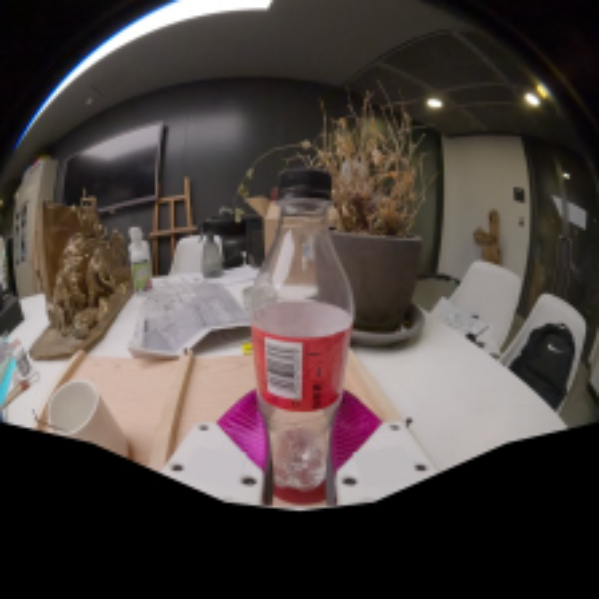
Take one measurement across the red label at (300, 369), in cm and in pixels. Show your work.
Physical span ~ 3.8 cm
Opposite edges: (256, 368), (342, 371)
Span in the image = sqrt((342 - 256)**2 + (371 - 368)**2) = 86 px
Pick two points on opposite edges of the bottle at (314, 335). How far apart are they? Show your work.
Physical span ~ 4.0 cm
Opposite edges: (252, 335), (348, 335)
Span in the image = 348 - 252 = 96 px
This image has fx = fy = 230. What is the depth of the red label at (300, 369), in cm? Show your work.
Distance from the camera = focal length * physical span / span in the image = 230 * 3.8 / 86 = 10.2 cm
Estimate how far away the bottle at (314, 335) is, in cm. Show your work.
Distance from the camera = focal length * physical span / span in the image = 230 * 4.0 / 96 = 9.6 cm
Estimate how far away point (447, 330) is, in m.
0.47
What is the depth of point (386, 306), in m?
0.41
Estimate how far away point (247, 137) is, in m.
1.93
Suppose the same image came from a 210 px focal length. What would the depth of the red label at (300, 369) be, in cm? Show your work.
Distance from the camera = focal length * physical span / span in the image = 210 * 3.8 / 86 = 9.3 cm
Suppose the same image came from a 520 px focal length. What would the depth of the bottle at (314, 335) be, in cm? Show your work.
Distance from the camera = focal length * physical span / span in the image = 520 * 4.0 / 96 = 21.7 cm
